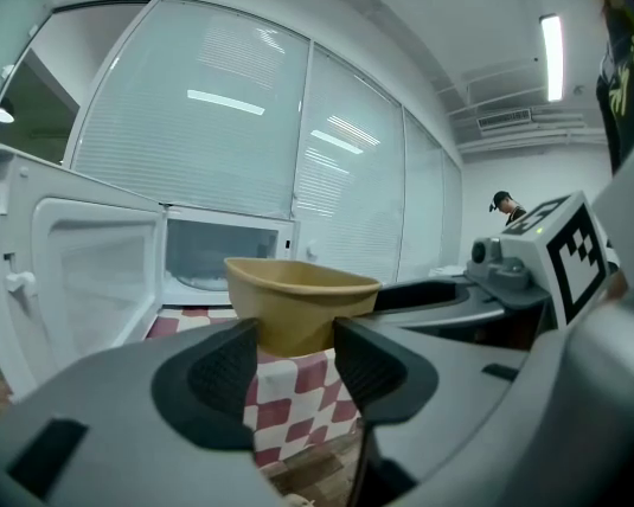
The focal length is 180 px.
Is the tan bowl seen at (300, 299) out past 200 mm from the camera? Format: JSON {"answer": false}
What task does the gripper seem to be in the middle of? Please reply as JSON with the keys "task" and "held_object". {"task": "moving a container into or out of an open microwave-like appliance", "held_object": "tan bowl"}
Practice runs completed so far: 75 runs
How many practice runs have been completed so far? So far, 75 practice runs have been completed.
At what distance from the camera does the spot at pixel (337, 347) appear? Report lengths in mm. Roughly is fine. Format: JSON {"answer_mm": 98}
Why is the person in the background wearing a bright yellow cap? The cap on the person in the background is actually black or very dark, not yellow.
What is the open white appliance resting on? It is resting on a red and white checkered cloth.
